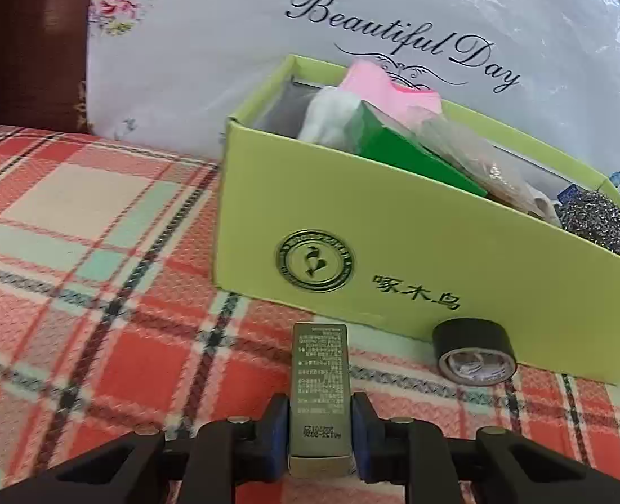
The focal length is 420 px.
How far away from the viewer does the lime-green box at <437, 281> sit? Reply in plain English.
The distance from the camera to the lime-green box at <437, 281> comes out to 187mm.
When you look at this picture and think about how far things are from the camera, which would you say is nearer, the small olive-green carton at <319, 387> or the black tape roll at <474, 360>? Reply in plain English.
Of the small olive-green carton at <319, 387> and the black tape roll at <474, 360>, the lower depth value goes to the small olive-green carton.
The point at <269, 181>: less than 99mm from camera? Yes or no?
No.
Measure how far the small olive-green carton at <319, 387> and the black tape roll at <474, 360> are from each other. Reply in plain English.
The distance from the small olive-green carton at <319, 387> to the black tape roll at <474, 360> is 95mm.
